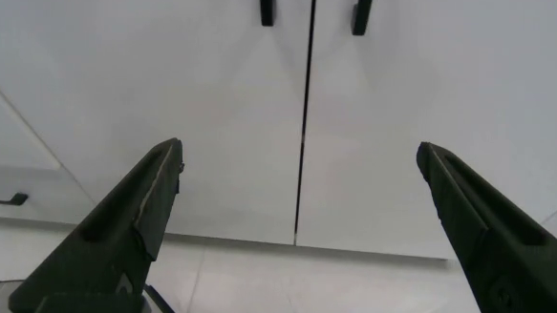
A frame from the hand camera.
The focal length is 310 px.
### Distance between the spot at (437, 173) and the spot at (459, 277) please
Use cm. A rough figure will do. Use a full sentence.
The Euclidean distance from the spot at (437, 173) to the spot at (459, 277) measures 69 cm.

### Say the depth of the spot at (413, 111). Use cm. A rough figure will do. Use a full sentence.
The spot at (413, 111) lies at roughly 36 cm from the camera.

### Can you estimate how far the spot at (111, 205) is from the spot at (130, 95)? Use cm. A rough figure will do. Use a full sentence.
In the real scene, the spot at (130, 95) and the spot at (111, 205) are separated by 35 cm, point to point.

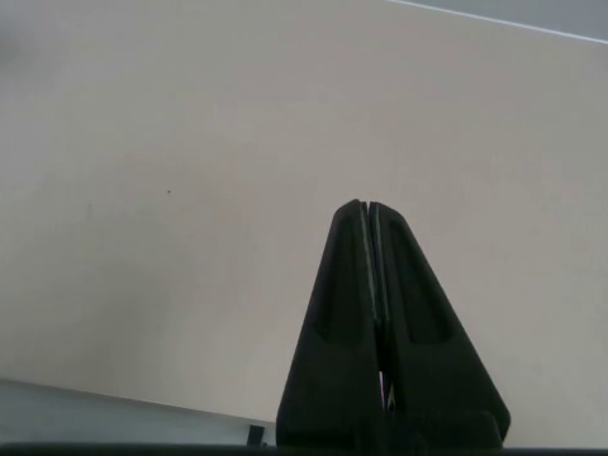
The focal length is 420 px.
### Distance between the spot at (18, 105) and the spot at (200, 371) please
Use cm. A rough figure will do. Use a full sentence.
The Euclidean distance from the spot at (18, 105) to the spot at (200, 371) measures 32 cm.

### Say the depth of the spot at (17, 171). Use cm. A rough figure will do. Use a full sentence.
The spot at (17, 171) lies at roughly 36 cm from the camera.

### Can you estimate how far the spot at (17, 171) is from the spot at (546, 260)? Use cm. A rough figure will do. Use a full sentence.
In the real scene, the spot at (546, 260) and the spot at (17, 171) are separated by 45 cm, point to point.

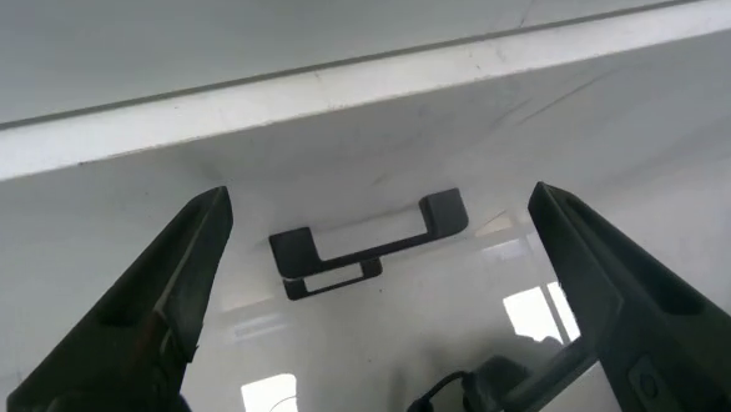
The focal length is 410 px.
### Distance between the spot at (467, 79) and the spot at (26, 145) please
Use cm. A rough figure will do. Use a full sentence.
The Euclidean distance from the spot at (467, 79) to the spot at (26, 145) measures 12 cm.

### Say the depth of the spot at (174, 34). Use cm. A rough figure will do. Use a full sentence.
The spot at (174, 34) lies at roughly 9 cm from the camera.

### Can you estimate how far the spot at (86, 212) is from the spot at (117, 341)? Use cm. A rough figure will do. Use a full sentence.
In the real scene, the spot at (117, 341) and the spot at (86, 212) are separated by 7 cm, point to point.

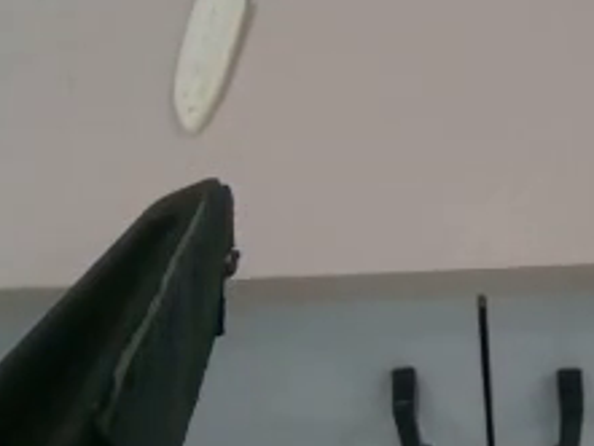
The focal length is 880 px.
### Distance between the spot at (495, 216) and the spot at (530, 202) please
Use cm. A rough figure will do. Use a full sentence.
The Euclidean distance from the spot at (495, 216) to the spot at (530, 202) measures 2 cm.

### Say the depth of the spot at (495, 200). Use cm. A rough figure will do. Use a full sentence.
The spot at (495, 200) lies at roughly 38 cm from the camera.

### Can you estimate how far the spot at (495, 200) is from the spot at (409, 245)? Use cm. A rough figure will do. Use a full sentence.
In the real scene, the spot at (409, 245) and the spot at (495, 200) are separated by 4 cm, point to point.

